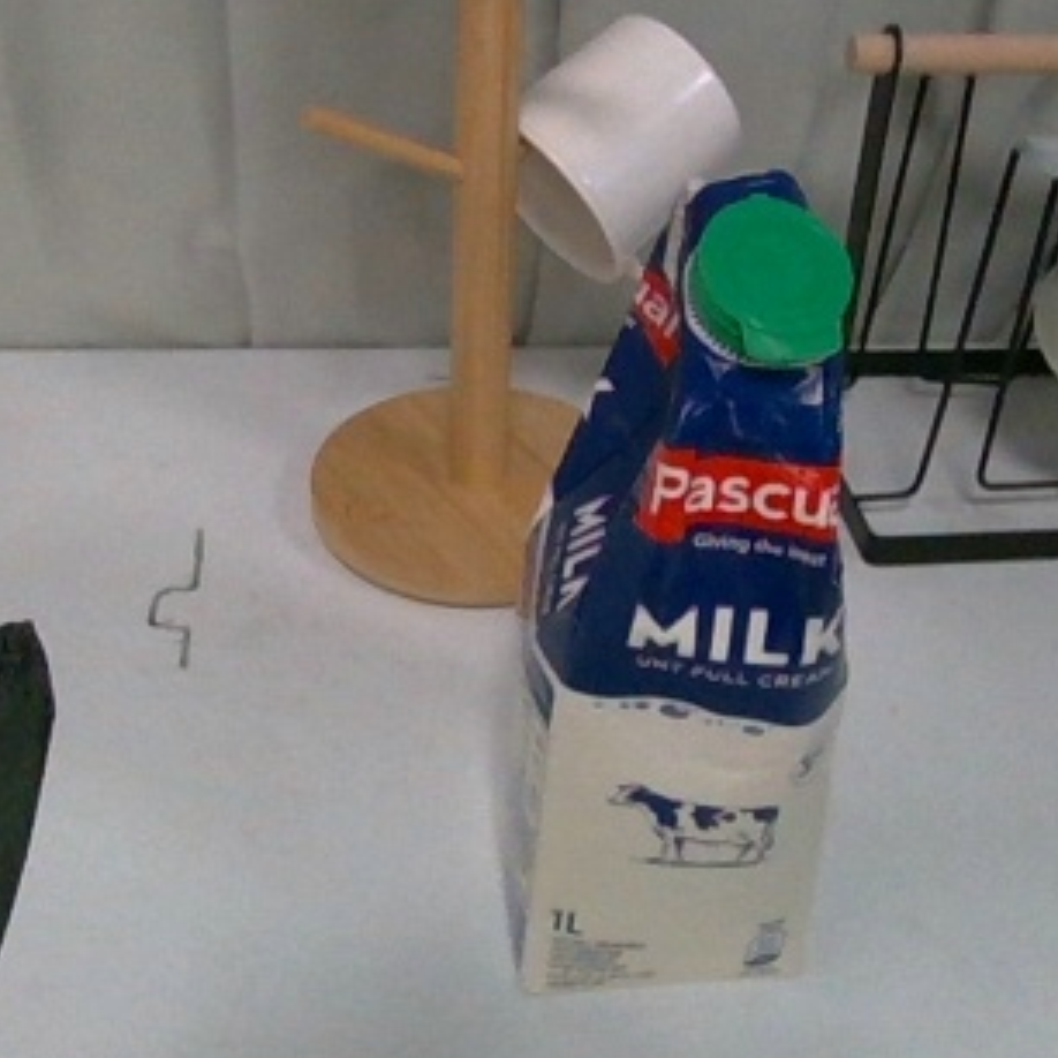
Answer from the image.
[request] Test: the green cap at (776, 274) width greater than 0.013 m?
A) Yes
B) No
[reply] A
